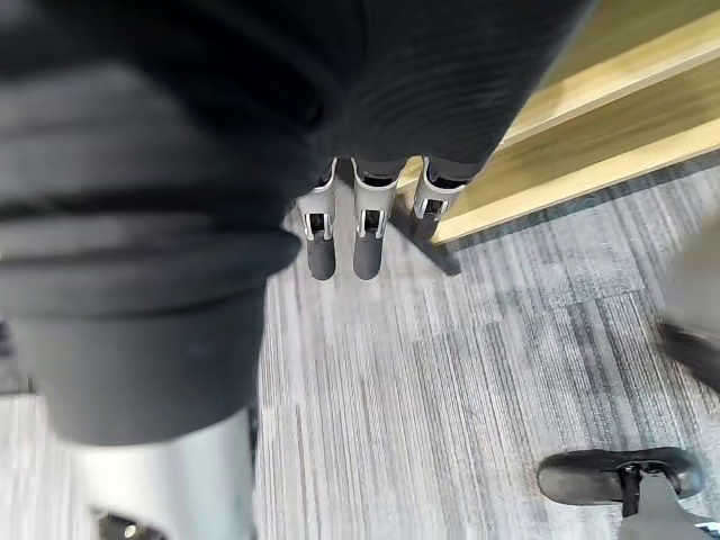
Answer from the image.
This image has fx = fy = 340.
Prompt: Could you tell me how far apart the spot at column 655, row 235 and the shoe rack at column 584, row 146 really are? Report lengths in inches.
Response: Close to 6.9 inches.

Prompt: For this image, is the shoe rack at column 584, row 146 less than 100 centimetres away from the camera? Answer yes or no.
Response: Yes.

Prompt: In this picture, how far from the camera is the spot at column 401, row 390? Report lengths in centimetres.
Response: Around 61.9 centimetres.

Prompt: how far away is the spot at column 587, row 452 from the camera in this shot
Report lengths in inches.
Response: About 18.7 inches.

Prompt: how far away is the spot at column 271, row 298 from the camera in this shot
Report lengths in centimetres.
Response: It's about 82.2 centimetres away.

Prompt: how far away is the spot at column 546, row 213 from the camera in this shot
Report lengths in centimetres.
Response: Looks like 55.8 centimetres.

